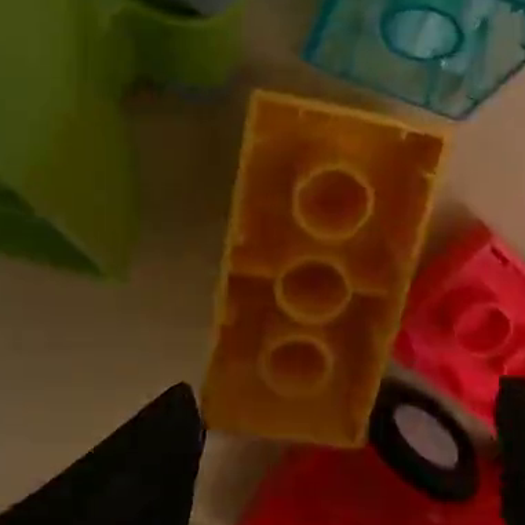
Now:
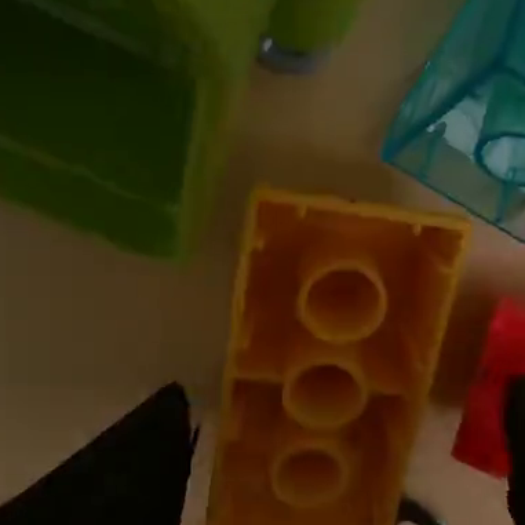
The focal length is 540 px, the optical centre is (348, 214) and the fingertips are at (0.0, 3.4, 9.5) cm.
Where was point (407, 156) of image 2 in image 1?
[323, 53]
